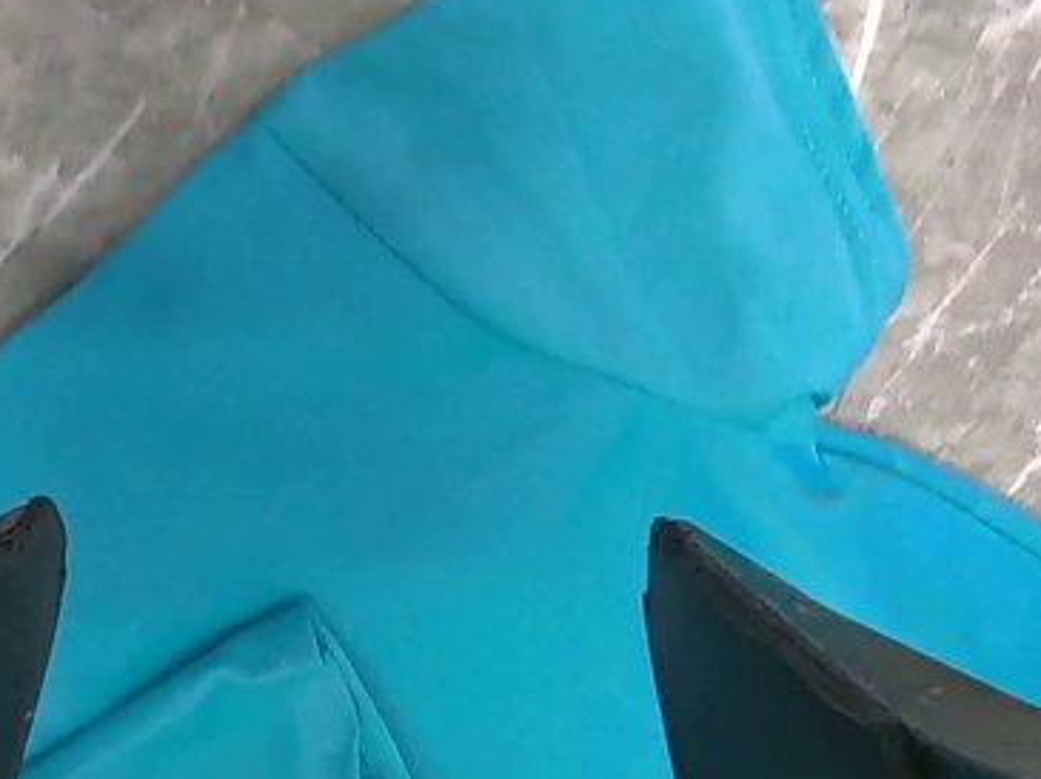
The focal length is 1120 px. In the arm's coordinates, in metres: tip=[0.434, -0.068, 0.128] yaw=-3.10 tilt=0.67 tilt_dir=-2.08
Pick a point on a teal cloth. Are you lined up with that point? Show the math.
Teal cloth: at (529, 283)
Going straight down, the gripper lands at: (183, 337)
Error right in the image ≈ 0.084 m
Error up in the image ≈ 0.006 m
Image right, in the arm's axes = (cos(yaw), sin(yaw)) = (cos(-3.10), sin(-3.10)) = (-0.999, -0.042)
Image up, in the arm's axes = (-sin(yaw), cos(yaw)) = (0.042, -0.999)
Move = error right × image right + error up × image up = 0.084 × (-0.999, -0.042) + 0.006 × (0.042, -0.999) = (-0.084, -0.010) m
Goal = tip + move = (0.434, -0.068) + (-0.084, -0.010) = (0.350, -0.078) m
Distance to move = √((-0.084)² + (-0.010)²) = 0.085 m
Lined up (within 0.02 m)? 0.085 ≥ 0.02, so no
